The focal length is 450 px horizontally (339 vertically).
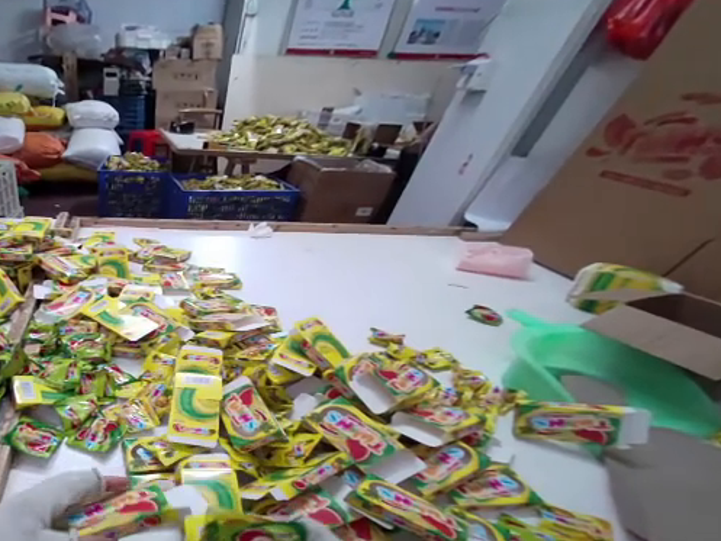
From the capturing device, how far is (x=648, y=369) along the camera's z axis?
880mm

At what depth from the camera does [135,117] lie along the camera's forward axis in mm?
4270

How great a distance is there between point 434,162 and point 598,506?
1.448m

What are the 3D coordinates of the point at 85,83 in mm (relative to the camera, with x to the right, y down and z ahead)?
(-2544, -2495, 4286)

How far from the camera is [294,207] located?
298.9 centimetres

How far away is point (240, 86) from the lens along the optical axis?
15.547 ft

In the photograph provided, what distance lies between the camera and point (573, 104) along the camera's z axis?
1.467 meters

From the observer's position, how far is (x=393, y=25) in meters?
4.598

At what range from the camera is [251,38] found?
4.258 meters

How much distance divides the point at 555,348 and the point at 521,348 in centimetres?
9.2

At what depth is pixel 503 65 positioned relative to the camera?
1.615 m

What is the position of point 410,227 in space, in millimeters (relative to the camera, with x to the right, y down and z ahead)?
(114, -151, 1539)

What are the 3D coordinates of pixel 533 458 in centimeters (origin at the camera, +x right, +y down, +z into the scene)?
(20.0, 30.6, 65.8)

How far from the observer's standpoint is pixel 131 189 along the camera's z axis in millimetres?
2918
